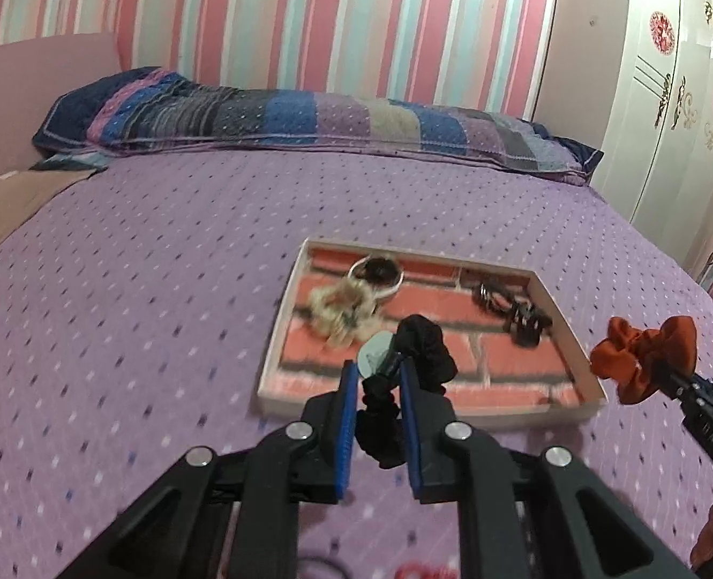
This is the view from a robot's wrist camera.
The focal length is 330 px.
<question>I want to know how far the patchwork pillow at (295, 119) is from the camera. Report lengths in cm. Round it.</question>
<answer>88 cm.</answer>
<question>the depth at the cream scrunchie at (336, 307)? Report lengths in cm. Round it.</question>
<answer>34 cm.</answer>
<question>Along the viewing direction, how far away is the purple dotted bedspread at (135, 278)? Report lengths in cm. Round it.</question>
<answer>37 cm.</answer>
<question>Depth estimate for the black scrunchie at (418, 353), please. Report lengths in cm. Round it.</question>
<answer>13 cm.</answer>
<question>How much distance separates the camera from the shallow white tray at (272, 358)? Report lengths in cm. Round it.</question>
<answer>27 cm.</answer>
